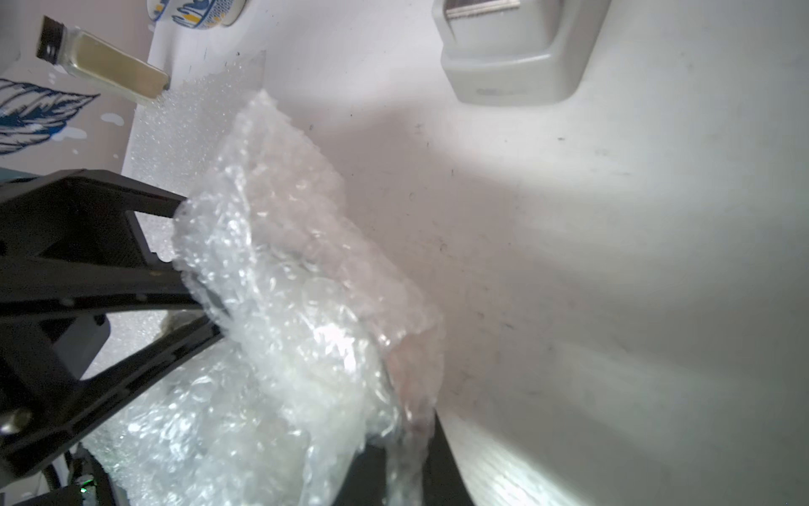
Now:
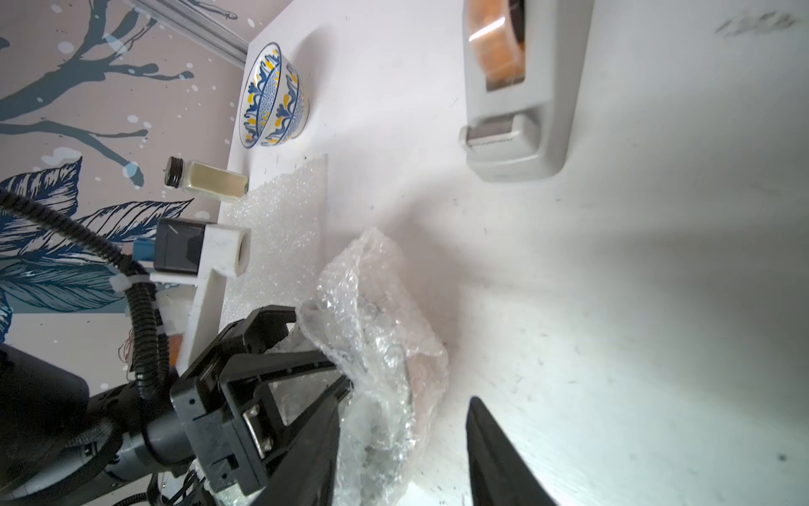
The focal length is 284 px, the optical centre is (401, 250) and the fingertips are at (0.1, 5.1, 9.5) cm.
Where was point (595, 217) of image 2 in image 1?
[612, 169]
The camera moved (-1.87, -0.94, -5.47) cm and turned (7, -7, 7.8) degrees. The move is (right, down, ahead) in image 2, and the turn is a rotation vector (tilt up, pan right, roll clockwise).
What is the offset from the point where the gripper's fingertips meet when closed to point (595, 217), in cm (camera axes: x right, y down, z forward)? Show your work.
Same point in image 1: (612, 169)
Lens distortion: small
Corrected for the turn = (612, 169) rotated by (-7, 7, -7.8) degrees = (650, 167)
Parallax in x = 650 - 595 = 55 px
Pixels from centre = 650 - 401 = 249 px
Depth = (focal length * move right - pixels from centre * move ahead) / parallax = (284 * (-1.87) - 249 * (-5.47)) / 55 = (-531.08 - (-1362.03)) / 55 = 830.95 / 55 = 15.1 cm
Right of the camera: about 10.3 cm
Down from the camera: about -1.6 cm
Offset = (right, down, depth) - fingertips = (10.3, -1.6, 15.1) - (0.1, 5.1, 9.5) = (10.2, -6.7, 5.6) cm
Between the fingers? no
